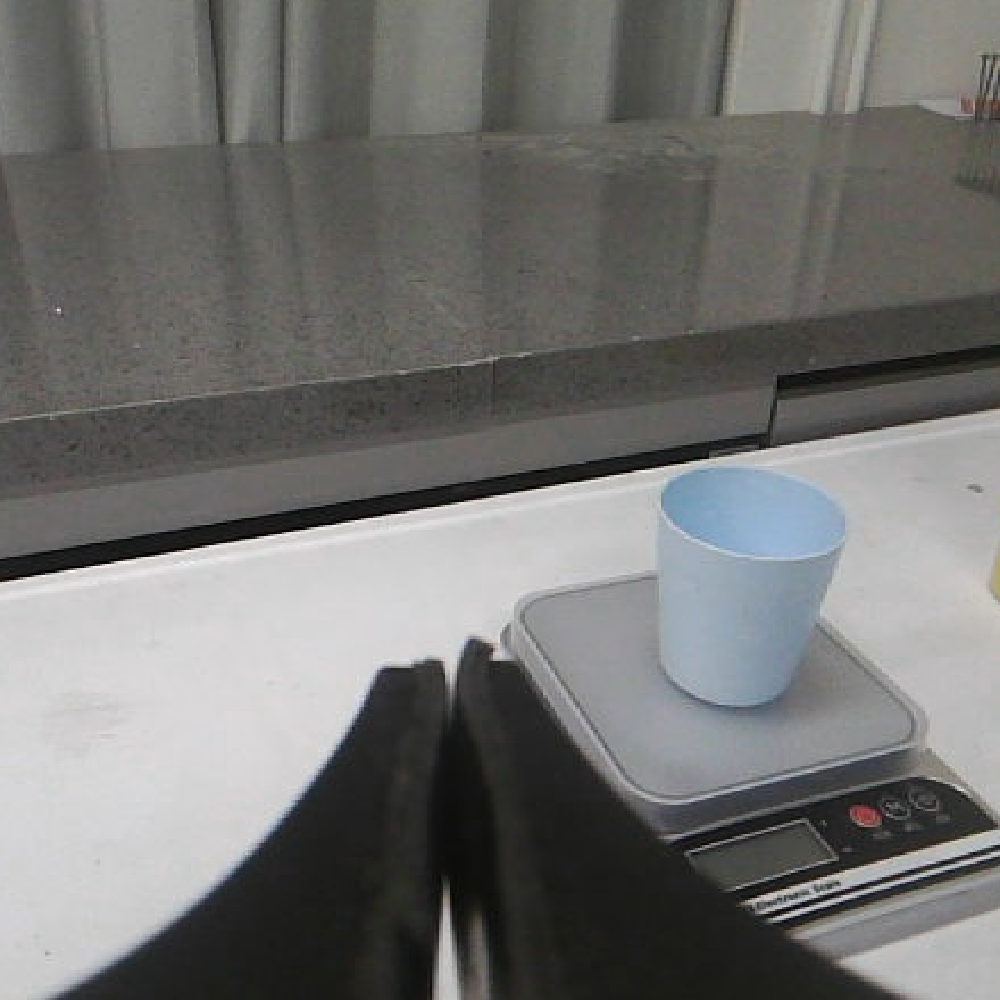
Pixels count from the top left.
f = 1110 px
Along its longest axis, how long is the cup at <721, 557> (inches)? 4.0
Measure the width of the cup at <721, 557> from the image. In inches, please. 2.6
